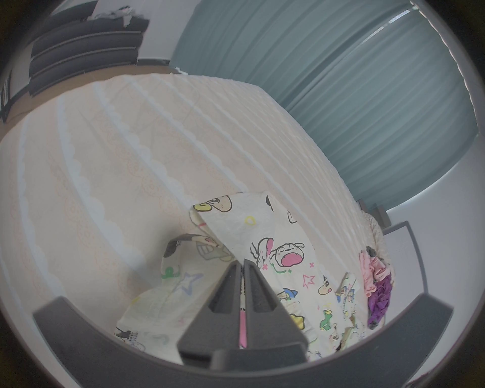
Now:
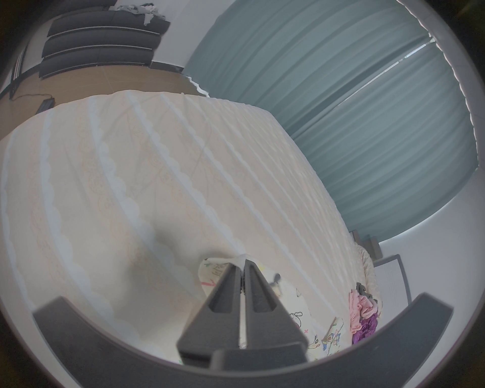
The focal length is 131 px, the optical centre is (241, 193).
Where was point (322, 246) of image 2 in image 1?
[323, 198]
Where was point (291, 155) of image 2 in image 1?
[283, 120]
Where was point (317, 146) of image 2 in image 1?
[313, 116]
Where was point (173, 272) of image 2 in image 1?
[164, 183]
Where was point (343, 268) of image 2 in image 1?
[350, 227]
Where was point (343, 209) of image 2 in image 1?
[347, 178]
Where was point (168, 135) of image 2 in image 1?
[162, 98]
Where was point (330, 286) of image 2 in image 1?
[335, 238]
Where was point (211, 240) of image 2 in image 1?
[200, 164]
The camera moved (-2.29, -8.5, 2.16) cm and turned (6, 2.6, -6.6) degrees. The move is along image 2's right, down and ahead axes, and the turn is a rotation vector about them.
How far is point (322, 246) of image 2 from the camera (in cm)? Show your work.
In image 1: (323, 198)
Lens distortion: too large to triangulate
Depth by eye ≈ 36.8 cm
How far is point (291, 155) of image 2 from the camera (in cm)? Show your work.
In image 1: (283, 120)
Lens distortion: too large to triangulate
Depth by eye ≈ 59.5 cm
